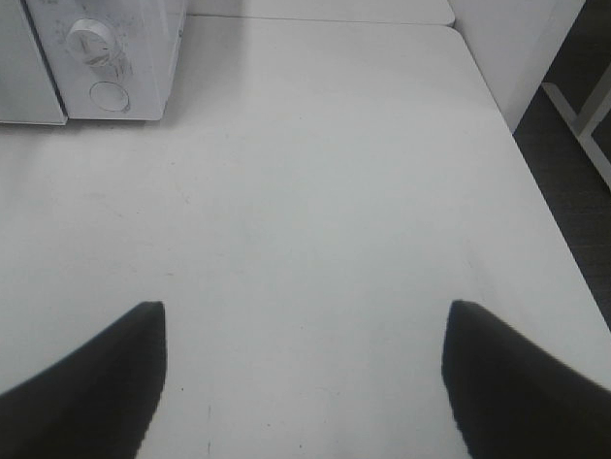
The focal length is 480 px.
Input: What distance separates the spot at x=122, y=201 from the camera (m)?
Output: 0.456 m
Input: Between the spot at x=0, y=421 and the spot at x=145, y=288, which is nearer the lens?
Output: the spot at x=0, y=421
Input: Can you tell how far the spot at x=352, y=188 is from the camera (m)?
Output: 0.486 m
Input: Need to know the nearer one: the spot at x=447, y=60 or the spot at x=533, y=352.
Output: the spot at x=533, y=352
